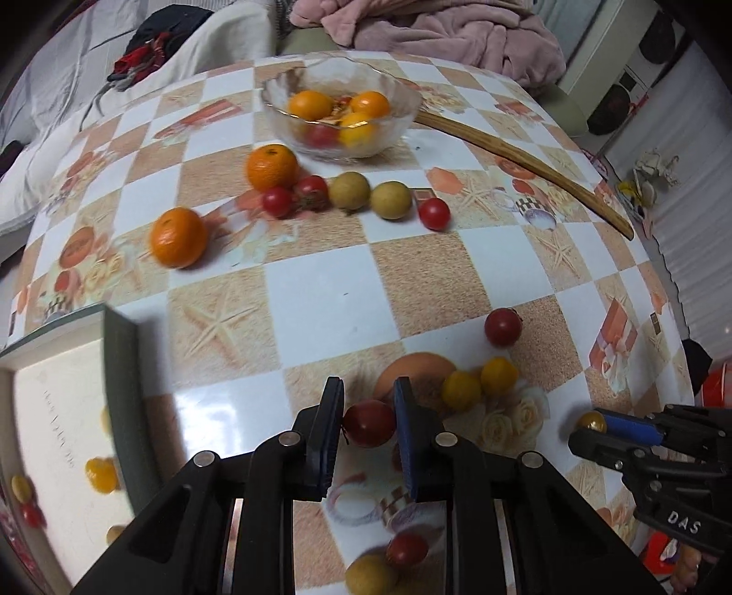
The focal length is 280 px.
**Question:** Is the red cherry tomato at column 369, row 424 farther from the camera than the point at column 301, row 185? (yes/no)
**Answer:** No

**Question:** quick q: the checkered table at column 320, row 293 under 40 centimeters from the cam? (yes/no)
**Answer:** Yes

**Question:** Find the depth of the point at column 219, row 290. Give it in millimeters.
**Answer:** 150 millimeters

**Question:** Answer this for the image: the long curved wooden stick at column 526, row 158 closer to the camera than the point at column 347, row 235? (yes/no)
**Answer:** No

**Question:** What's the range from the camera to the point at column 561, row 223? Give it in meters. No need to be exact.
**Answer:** 0.22 meters

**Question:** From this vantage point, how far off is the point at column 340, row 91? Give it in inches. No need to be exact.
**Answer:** 9 inches

